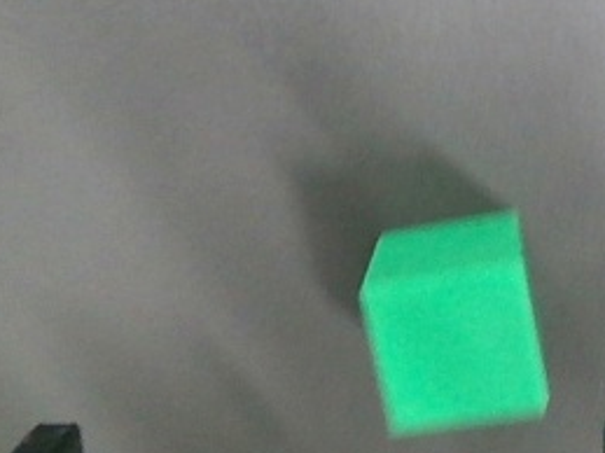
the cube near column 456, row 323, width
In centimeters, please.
3.5 centimeters
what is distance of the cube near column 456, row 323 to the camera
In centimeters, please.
18.9 centimeters
